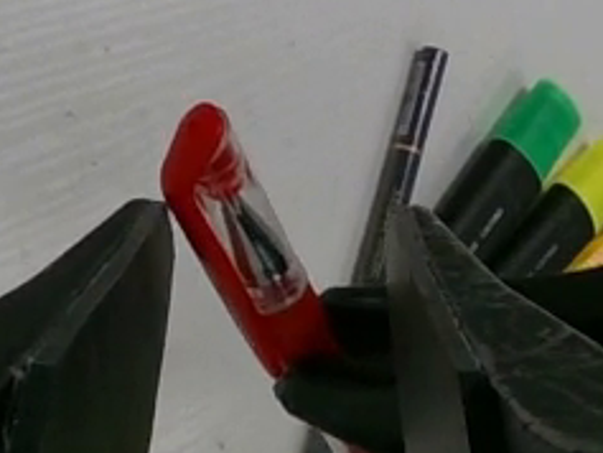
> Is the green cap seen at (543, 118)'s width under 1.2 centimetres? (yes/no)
no
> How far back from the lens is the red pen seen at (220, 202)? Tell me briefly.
Estimated at 14.0 centimetres.
